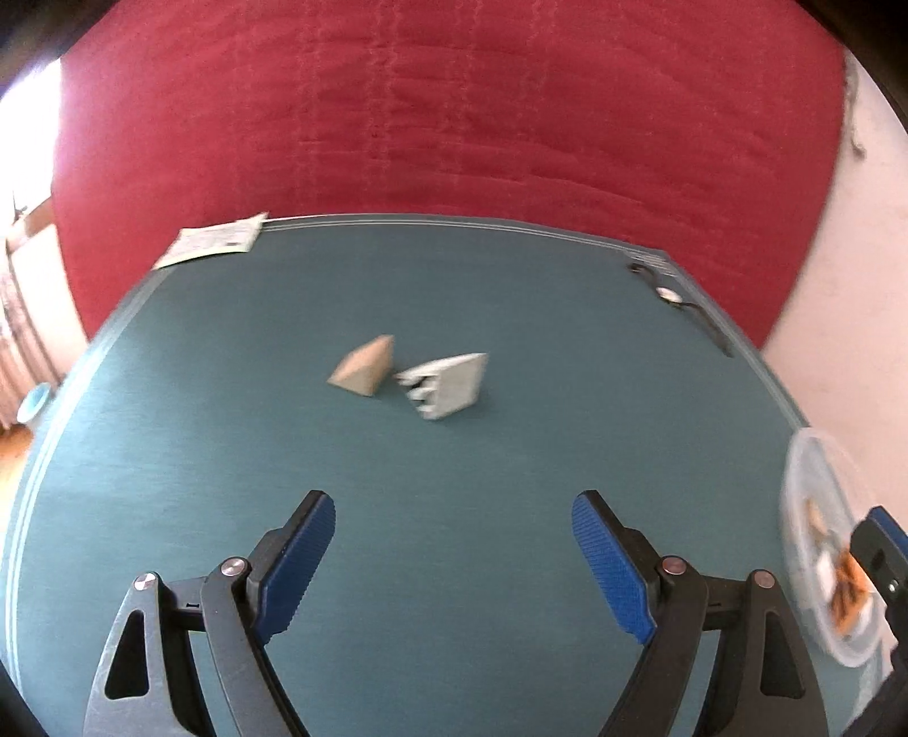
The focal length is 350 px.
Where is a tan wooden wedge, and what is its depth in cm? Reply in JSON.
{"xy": [364, 367], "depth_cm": 19.1}
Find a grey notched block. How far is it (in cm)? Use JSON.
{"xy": [448, 384], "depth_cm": 18.5}
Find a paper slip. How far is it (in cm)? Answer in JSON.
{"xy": [219, 242], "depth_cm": 33.6}
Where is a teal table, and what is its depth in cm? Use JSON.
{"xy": [455, 470], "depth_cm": 18.1}
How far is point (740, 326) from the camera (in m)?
0.62
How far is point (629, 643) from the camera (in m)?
0.12
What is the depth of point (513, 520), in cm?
16.5
